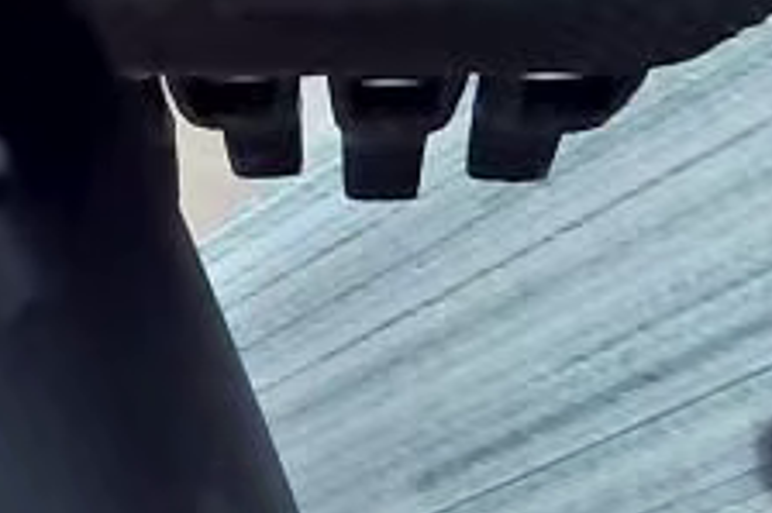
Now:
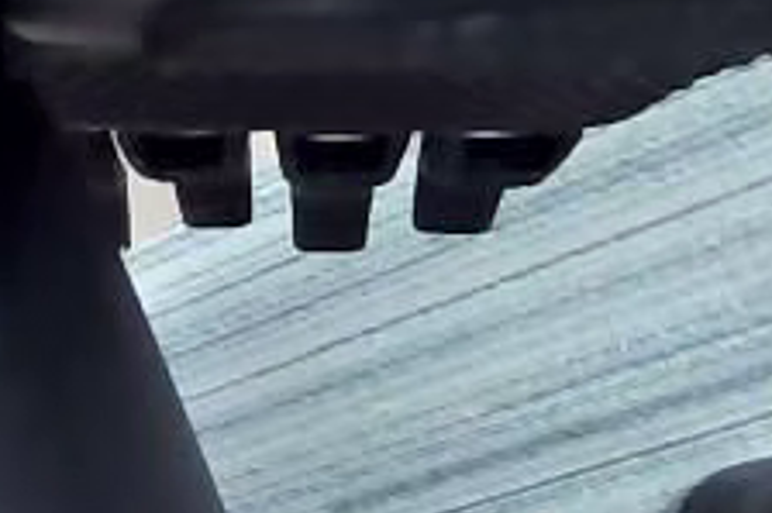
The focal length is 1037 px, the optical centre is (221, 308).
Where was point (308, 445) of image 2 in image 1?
[384, 423]
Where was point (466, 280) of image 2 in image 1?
[524, 236]
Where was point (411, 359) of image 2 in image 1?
[477, 324]
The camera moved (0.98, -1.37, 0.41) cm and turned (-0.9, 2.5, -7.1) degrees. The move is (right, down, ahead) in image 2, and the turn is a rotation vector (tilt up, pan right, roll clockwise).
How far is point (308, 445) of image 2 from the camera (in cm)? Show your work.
Same point in image 1: (384, 423)
Lens distortion: small
Corrected for the turn = (384, 423) rotated by (0.9, -2.5, 7.1) degrees = (323, 422)
Disparity in y = 422 - 445 = -23 px
Pixels from centre = 422 - 308 = 114 px
Depth = (focal length * move down - pixels from centre * move ahead) / disparity = (1037 * (-1.37) - 114 * 0.41) / (-23) = (-1420.69 - 46.74) / (-23) = -1467.43 / (-23) = 63.8 cm
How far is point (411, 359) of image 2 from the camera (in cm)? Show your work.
Same point in image 1: (477, 324)
Lens distortion: small
Corrected for the turn = (477, 324) rotated by (0.9, -2.5, 7.1) degrees = (427, 336)
Disparity in y = 336 - 359 = -23 px
Pixels from centre = 336 - 308 = 28 px
Depth = (focal length * move down - pixels from centre * move ahead) / disparity = (1037 * (-1.37) - 28 * 0.41) / (-23) = (-1420.69 - 11.48) / (-23) = -1432.17 / (-23) = 62.3 cm
